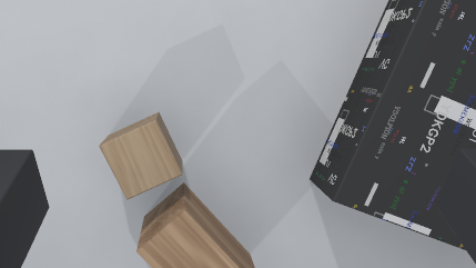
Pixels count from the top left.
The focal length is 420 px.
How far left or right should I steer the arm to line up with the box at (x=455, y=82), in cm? right: 12 centimeters
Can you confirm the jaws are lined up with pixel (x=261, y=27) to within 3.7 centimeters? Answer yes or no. yes
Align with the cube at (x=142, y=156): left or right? left
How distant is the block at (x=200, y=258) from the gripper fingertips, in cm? 11 centimeters
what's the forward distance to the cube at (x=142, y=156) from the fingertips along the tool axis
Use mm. 89 millimeters
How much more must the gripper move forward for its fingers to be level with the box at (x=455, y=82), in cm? 10 centimeters
